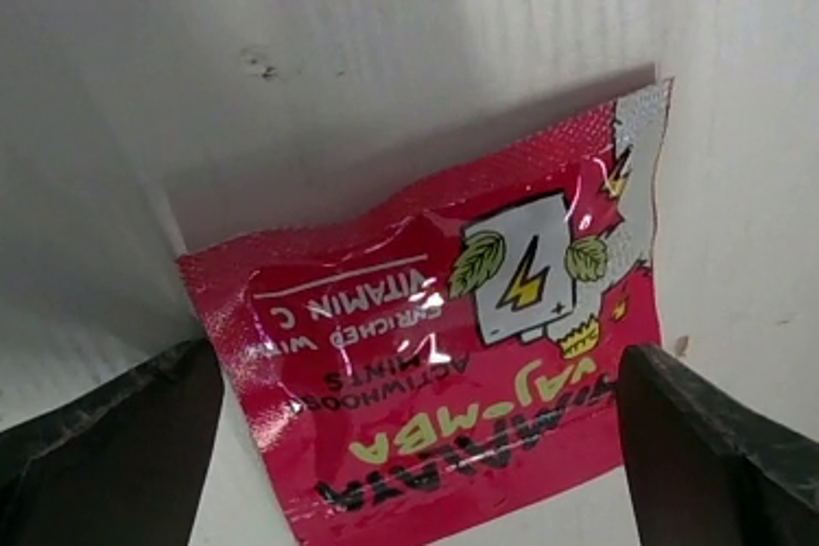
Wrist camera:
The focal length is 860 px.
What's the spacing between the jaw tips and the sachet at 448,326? around 0.01 metres
